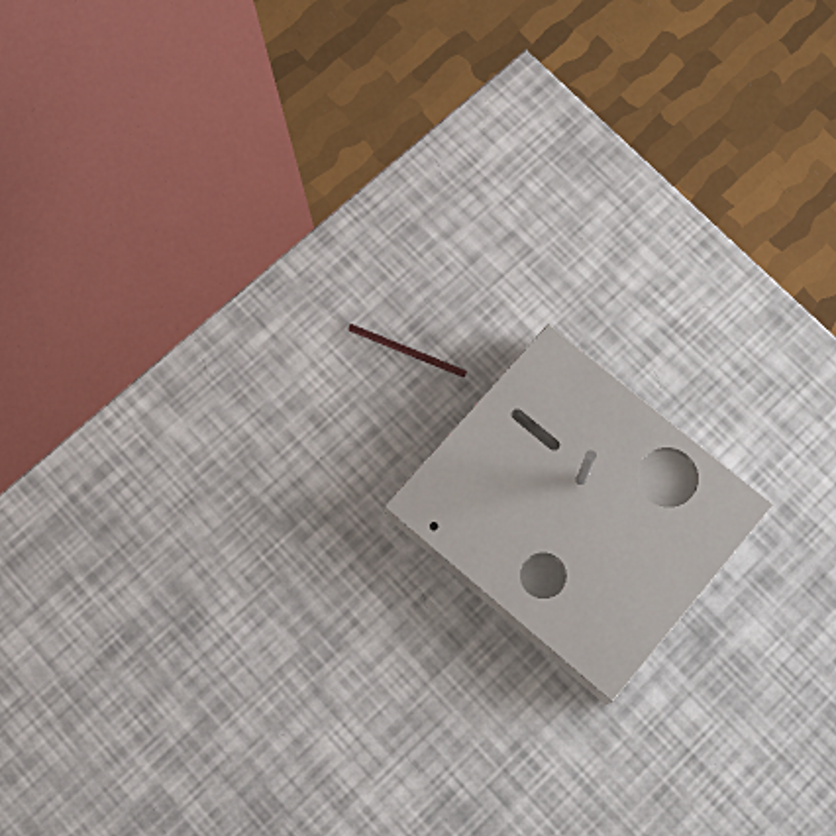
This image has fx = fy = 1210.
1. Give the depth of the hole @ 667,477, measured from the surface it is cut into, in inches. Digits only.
0.2
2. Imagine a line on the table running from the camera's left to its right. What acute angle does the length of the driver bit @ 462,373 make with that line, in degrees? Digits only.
24
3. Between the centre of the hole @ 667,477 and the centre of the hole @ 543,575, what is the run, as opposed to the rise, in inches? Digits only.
3.0
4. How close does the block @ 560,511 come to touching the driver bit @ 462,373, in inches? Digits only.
0.7
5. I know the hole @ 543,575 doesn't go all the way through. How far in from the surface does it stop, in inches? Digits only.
0.4
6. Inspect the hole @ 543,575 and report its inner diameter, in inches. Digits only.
0.9
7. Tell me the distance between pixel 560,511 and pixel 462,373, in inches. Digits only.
3.6
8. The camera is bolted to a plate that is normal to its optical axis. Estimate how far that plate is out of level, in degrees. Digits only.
16
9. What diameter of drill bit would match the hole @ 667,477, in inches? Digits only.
1.2
